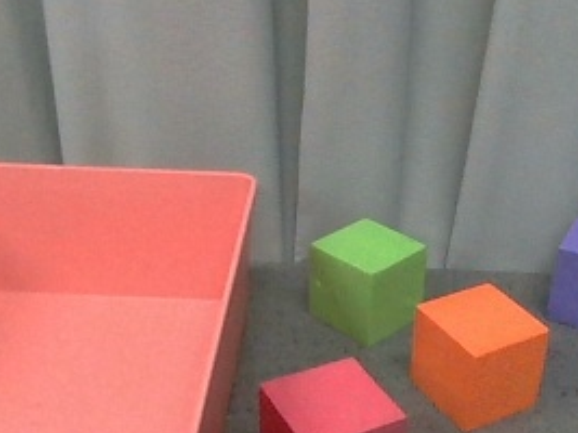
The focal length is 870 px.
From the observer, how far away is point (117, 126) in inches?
26.90

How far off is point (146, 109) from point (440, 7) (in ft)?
0.75

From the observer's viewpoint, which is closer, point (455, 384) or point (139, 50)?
point (455, 384)

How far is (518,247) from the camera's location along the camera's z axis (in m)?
0.69

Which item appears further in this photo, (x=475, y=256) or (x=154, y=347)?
(x=475, y=256)

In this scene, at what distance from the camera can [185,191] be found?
0.62 metres

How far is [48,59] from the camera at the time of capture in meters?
0.69

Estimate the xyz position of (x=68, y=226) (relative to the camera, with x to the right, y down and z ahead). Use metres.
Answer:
(-0.158, 0.009, 0.643)

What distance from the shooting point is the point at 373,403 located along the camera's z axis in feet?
1.50

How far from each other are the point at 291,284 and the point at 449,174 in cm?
15.3

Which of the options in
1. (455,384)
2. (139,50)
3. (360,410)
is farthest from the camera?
(139,50)

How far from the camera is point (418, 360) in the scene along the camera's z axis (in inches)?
22.01

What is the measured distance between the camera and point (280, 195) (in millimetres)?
703

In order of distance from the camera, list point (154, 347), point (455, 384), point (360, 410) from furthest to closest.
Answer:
1. point (154, 347)
2. point (455, 384)
3. point (360, 410)

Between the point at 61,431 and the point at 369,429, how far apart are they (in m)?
0.20

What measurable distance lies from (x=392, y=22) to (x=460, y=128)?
10.1 cm

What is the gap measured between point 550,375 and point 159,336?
0.28 meters

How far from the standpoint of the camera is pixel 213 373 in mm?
421

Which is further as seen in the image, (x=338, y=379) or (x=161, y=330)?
(x=161, y=330)

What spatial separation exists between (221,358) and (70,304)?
226 mm

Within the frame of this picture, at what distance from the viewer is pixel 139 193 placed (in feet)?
2.06

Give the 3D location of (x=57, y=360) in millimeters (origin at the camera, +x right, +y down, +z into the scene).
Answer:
(-156, 98, 592)

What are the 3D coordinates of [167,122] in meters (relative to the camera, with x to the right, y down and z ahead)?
(-0.090, -0.069, 0.678)
